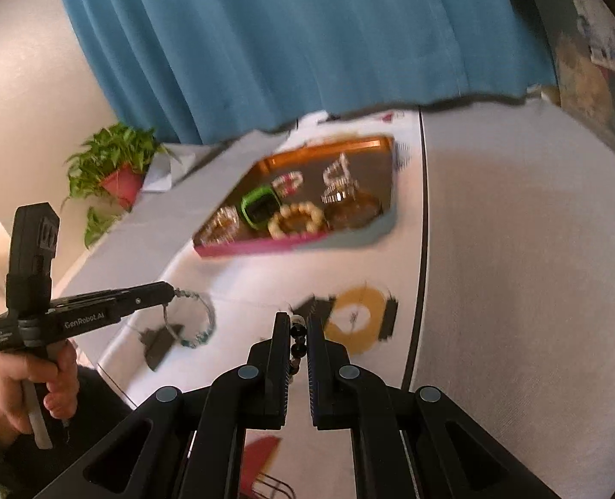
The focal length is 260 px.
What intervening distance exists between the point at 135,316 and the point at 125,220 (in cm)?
56.3

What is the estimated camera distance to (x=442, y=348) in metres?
0.14

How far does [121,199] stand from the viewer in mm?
698

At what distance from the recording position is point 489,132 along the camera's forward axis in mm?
314

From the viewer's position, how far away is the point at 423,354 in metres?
0.14

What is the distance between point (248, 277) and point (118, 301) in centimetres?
12.8

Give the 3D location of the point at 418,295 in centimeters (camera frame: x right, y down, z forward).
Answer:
(7.9, 3.2, 17.4)

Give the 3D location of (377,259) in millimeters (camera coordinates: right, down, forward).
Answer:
(58, 8, 214)

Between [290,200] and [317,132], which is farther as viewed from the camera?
[317,132]

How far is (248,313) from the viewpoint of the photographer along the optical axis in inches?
8.61

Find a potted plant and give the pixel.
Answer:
(119, 167)

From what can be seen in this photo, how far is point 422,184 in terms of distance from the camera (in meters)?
0.27

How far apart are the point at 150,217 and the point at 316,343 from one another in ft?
2.03

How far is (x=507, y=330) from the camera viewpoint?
0.411 feet

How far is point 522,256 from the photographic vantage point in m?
0.15

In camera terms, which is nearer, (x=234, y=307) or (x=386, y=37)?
(x=234, y=307)

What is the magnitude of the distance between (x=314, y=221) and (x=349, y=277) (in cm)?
8.7

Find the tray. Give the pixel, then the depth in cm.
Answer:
[252,247], 27.2 cm

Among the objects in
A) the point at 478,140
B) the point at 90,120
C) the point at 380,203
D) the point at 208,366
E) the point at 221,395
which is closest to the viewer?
the point at 221,395
